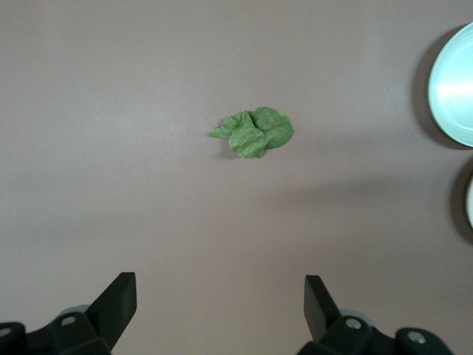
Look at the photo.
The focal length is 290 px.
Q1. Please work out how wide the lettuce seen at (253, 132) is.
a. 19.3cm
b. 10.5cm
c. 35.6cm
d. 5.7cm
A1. b

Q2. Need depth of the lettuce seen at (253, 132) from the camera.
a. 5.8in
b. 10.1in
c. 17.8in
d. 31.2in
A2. c

